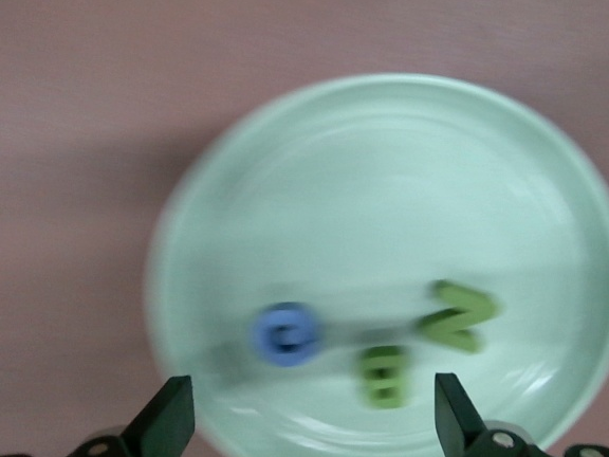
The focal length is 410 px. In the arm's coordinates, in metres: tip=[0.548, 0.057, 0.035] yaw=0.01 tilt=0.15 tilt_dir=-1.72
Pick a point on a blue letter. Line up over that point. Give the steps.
Blue letter: at (283, 333)
Going straight down, the gripper lands at: (319, 338)
Offset right in the picture ≈ -0.017 m
Offset up in the picture ≈ 0.003 m
Picture right, in the arm's axes = (cos(yaw), sin(yaw)) = (cos(0.01), sin(0.01)) = (1.000, 0.010)
Picture up, in the arm's axes = (-sin(yaw), cos(yaw)) = (-0.010, 1.000)
Move = offset right · picture right + offset up · picture up = -0.017 · (1.000, 0.010) + 0.003 · (-0.010, 1.000) = (-0.017, 0.003) m
Target = tip + move = (0.548, 0.057) + (-0.017, 0.003) = (0.531, 0.060) m
Distance to move = √((-0.017)² + 0.003²) = 0.017 m
Lined up before the move (within 0.02 m)? 0.017 < 0.02, so yes
